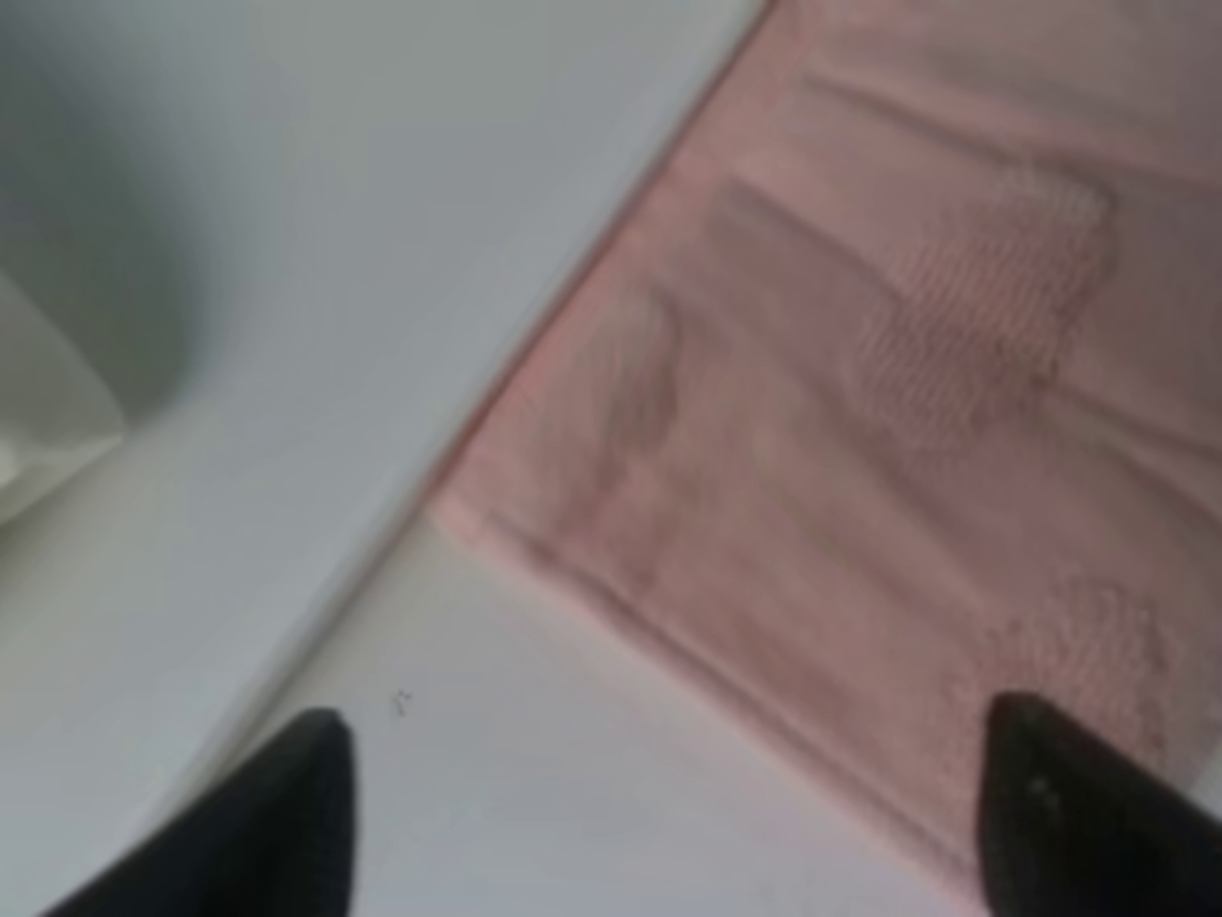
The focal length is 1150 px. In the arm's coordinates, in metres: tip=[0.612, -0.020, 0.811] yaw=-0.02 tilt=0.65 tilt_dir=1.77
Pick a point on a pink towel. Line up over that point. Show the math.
Pink towel: pixel (863, 430)
Spot straight below the gripper: (716, 743)
Error right in the image ≈ 0.028 m
Error up in the image ≈ 0.054 m
Image right, in the arm's axes = (cos(yaw), sin(yaw)) = (cos(-0.02), sin(-0.02)) = (1.000, -0.020)
Image up, in the arm's axes = (-sin(yaw), cos(yaw)) = (0.020, 1.000)
Move = error right · image right + error up · image up = 0.028 · (1.000, -0.020) + 0.054 · (0.020, 1.000) = (0.029, 0.053) m
New position = tip + move = (0.612, -0.020) + (0.029, 0.053) = (0.641, 0.033) m
Length of the move = √(0.029² + 0.053²) = 0.060 m
Lined up before the move (within 0.02 m)? 0.060 ≥ 0.02, so no
